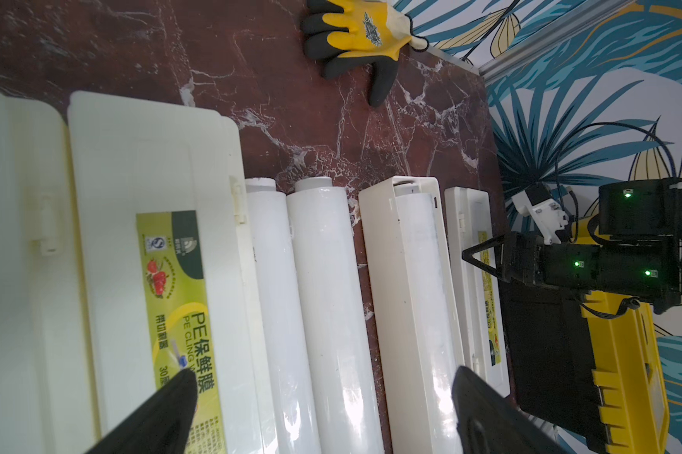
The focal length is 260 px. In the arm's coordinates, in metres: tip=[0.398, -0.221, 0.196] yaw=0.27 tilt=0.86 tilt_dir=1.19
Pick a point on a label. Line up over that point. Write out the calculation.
Label: at (168, 231)
Where the gripper would land: (244, 337)
Offset right in the image: about -0.047 m
Offset up in the image: about 0.060 m
Image right, in the arm's axes = (cos(yaw), sin(yaw)) = (cos(0.27), sin(0.27)) = (0.964, 0.267)
Image up, in the arm's axes = (-sin(yaw), cos(yaw)) = (-0.267, 0.964)
Move = offset right * image right + offset up * image up = -0.047 * (0.964, 0.267) + 0.060 * (-0.267, 0.964) = (-0.061, 0.045) m
Target = tip + move = (0.398, -0.221) + (-0.061, 0.045) = (0.337, -0.176) m
Distance to move = sqrt((-0.061)^2 + 0.045^2) = 0.076 m
Lined up before moving (within 0.02 m)? 0.076 >= 0.02, so no
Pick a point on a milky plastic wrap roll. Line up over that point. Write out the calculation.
Milky plastic wrap roll: at (348, 424)
Where the gripper would land: (244, 337)
Offset right in the image: about 0.115 m
Offset up in the image: about -0.091 m
Image right, in the arm's axes = (cos(yaw), sin(yaw)) = (cos(0.27), sin(0.27)) = (0.964, 0.267)
Image up, in the arm's axes = (-sin(yaw), cos(yaw)) = (-0.267, 0.964)
Move = offset right * image right + offset up * image up = 0.115 * (0.964, 0.267) + (-0.091) * (-0.267, 0.964) = (0.135, -0.057) m
Target = tip + move = (0.398, -0.221) + (0.135, -0.057) = (0.533, -0.278) m
Distance to move = sqrt(0.135^2 + (-0.057)^2) = 0.147 m
Lined up before moving (within 0.02 m)? 0.147 >= 0.02, so no
